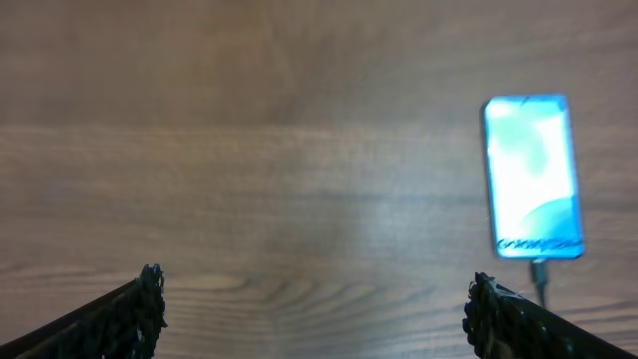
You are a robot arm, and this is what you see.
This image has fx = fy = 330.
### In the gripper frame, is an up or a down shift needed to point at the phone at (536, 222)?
Down.

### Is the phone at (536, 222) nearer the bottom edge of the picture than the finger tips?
No.

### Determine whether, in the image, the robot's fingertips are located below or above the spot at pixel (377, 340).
Above.

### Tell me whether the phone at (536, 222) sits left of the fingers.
No.

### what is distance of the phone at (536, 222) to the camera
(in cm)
30.3 cm.

